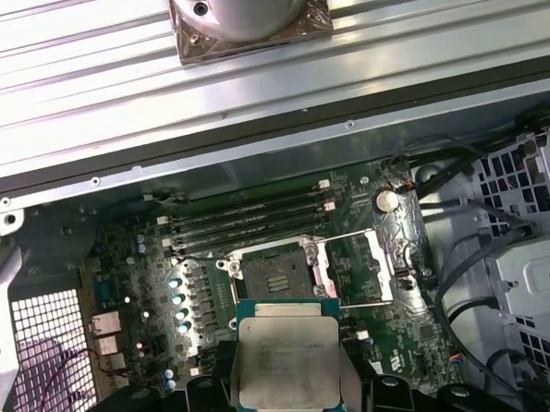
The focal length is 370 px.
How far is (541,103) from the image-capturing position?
27.5 cm

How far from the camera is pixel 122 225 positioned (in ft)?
1.106

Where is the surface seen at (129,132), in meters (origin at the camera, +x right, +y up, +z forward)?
(-0.147, 0.074, 0.369)

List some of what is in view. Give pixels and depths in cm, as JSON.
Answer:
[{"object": "chip", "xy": [287, 369], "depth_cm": 15.3}, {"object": "socket", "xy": [277, 275], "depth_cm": 33.0}]

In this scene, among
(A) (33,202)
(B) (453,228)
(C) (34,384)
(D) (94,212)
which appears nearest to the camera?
(A) (33,202)

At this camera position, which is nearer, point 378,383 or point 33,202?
point 378,383

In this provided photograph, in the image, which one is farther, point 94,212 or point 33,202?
point 94,212

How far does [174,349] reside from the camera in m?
0.326

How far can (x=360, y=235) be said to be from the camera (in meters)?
0.338

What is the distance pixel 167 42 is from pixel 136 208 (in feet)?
0.604

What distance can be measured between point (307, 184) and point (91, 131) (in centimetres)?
22.6

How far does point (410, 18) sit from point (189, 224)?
0.304 metres

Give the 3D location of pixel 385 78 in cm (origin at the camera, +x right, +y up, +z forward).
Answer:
(11.0, 12.8, 37.2)

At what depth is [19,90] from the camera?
0.372 meters

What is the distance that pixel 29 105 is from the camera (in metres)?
0.371

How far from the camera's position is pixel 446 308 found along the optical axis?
13.04 inches

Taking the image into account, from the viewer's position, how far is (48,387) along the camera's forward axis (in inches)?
9.23

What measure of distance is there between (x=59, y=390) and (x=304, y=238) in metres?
0.221
